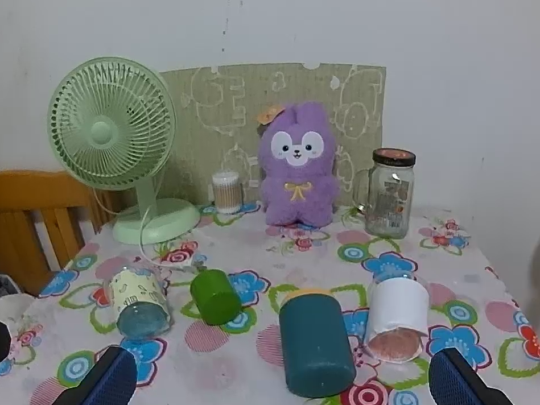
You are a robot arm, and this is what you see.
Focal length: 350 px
Prompt: If this photo were printed on thin paper and viewed from the front, which side would the green desk fan be on, left or right?
Response: left

Prompt: If your gaze crosses the photo side to side and lands on the green desk fan earlier than the purple plush toy, which edge is it heading toward, right or left?
Response: right

